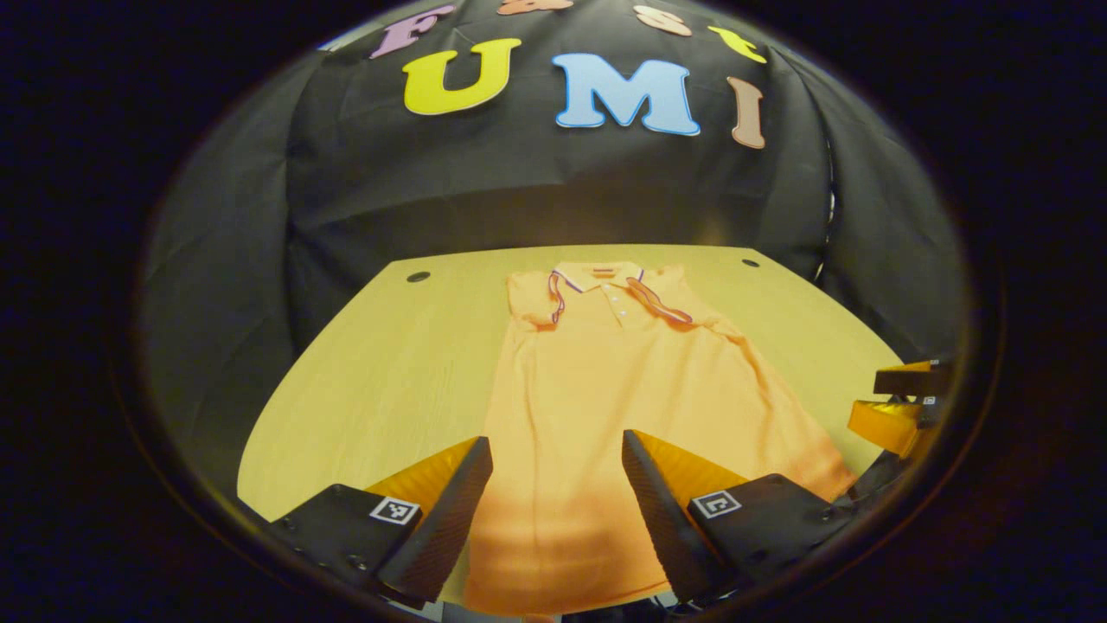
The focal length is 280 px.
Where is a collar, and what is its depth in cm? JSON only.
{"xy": [582, 273], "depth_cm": 52.9}
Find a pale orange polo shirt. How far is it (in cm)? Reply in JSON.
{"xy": [624, 357], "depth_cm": 33.0}
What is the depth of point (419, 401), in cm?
27.8
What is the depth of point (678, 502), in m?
0.07
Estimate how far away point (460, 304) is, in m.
0.47
